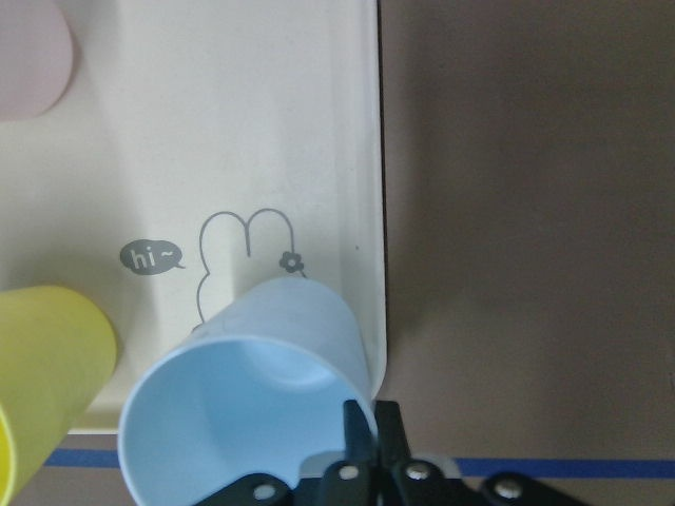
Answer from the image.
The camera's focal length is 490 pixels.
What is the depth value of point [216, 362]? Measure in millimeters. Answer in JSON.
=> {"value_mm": 188}
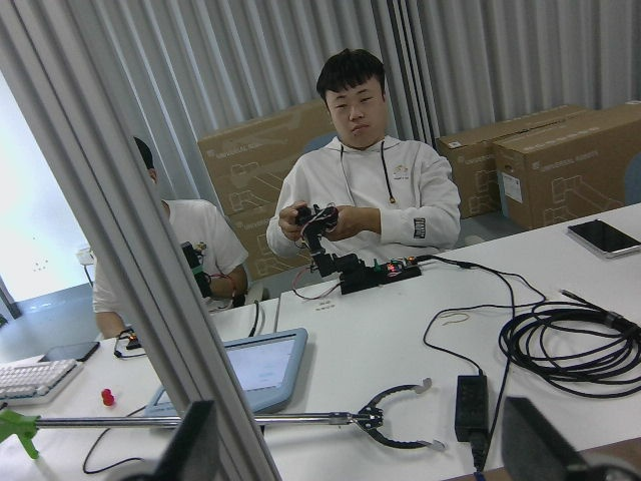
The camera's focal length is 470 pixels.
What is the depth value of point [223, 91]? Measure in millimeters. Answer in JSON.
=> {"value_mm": 3088}
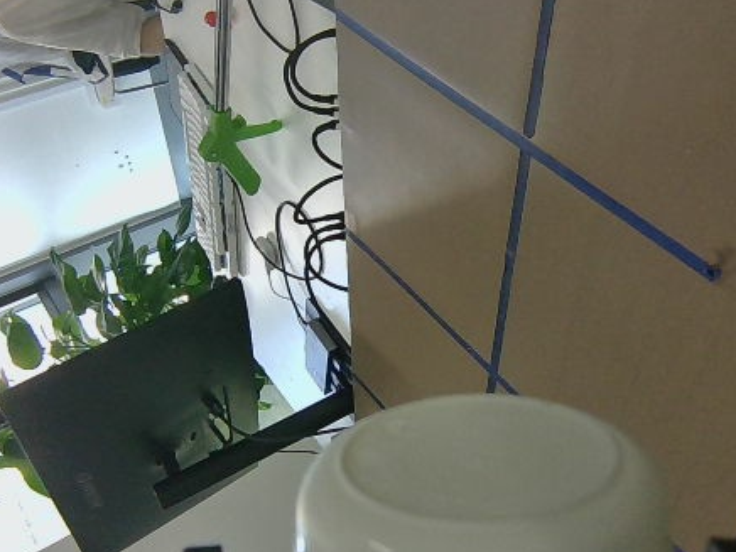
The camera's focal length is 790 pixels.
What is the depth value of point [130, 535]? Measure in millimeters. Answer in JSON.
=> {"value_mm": 1219}
